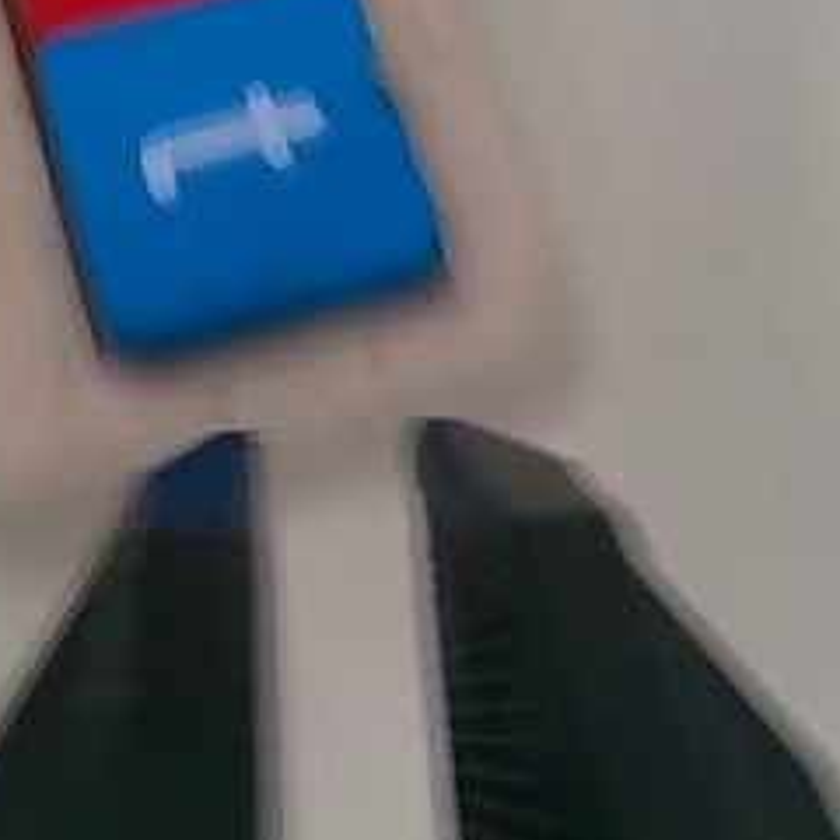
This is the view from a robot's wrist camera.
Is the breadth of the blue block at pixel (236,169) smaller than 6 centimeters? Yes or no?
yes
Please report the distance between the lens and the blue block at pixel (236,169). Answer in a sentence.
The z-distance from the camera to the blue block at pixel (236,169) is 11.8 centimeters.
